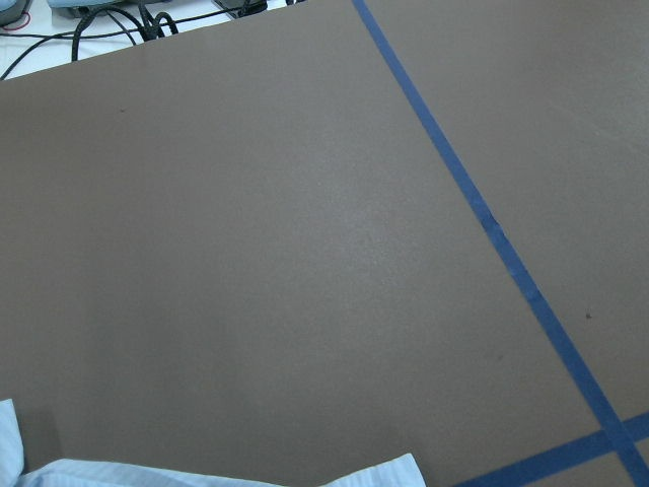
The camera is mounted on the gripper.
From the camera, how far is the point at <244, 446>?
Estimated at 23.2cm.
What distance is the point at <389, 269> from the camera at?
Estimated at 27.8cm.
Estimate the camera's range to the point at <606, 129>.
Estimated at 32.1cm.
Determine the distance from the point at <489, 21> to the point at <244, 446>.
I get 37.2cm.
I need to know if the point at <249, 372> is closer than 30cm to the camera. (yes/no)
yes
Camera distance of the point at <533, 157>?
31.3cm, roughly.
